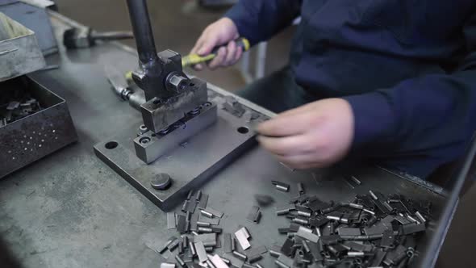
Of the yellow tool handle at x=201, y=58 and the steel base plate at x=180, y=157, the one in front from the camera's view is the steel base plate.
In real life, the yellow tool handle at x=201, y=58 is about 9 inches long.
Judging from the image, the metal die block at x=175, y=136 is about 5 inches long.
